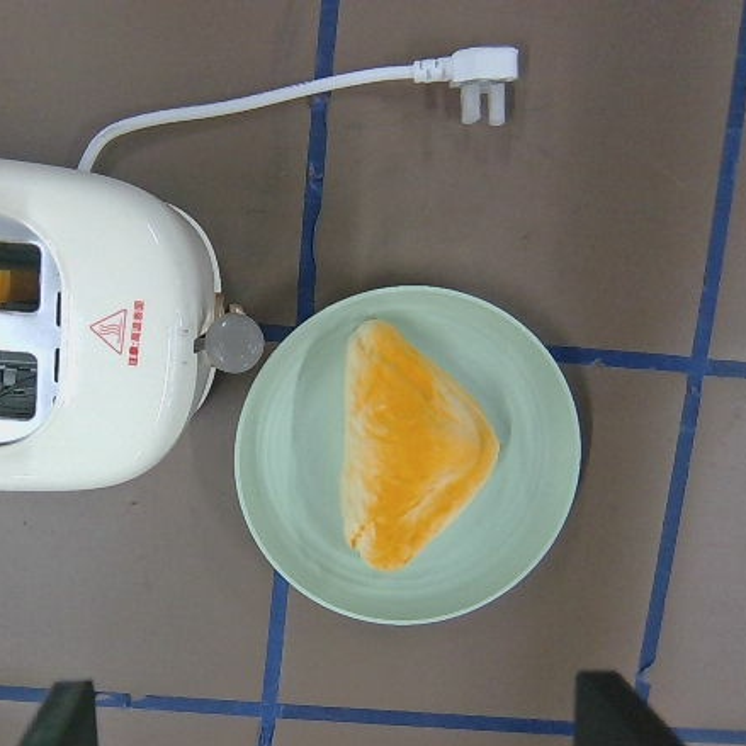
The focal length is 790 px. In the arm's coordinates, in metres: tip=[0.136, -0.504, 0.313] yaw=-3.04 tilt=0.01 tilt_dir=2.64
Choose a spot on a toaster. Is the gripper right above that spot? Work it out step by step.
Toaster: pixel (62, 383)
Going straight down, the gripper lands at: (287, 453)
Offset right in the image ≈ -0.092 m
Offset up in the image ≈ 0.056 m
Image right, in the arm's axes = (cos(yaw), sin(yaw)) = (cos(-3.04), sin(-3.04)) = (-0.995, -0.101)
Image up, in the arm's axes = (-sin(yaw), cos(yaw)) = (0.101, -0.995)
Move = offset right × image right + offset up × image up = -0.092 × (-0.995, -0.101) + 0.056 × (0.101, -0.995) = (0.097, -0.046) m
Target = tip + move = (0.136, -0.504) + (0.097, -0.046) = (0.233, -0.550) m
Length of the move = √(0.097² + (-0.046)²) = 0.107 m
Lined up (within 0.02 m)? 0.107 ≥ 0.02, so no
